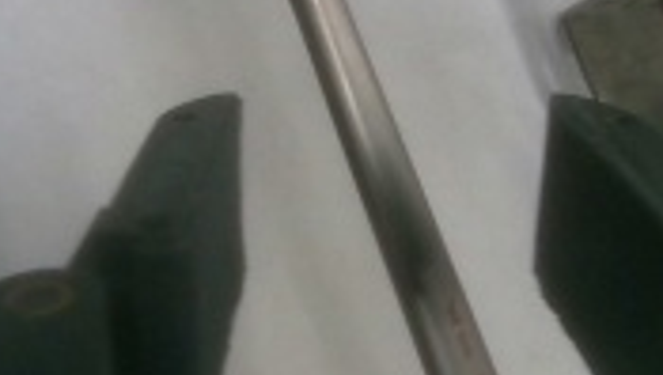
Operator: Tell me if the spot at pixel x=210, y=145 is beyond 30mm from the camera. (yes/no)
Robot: Yes
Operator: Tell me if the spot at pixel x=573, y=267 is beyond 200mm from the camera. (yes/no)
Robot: No
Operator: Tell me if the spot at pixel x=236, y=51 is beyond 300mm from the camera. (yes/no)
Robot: No
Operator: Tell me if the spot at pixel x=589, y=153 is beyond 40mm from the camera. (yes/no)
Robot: Yes
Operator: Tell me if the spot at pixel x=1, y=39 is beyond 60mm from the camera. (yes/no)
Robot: Yes
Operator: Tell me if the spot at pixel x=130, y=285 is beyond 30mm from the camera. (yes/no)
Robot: Yes
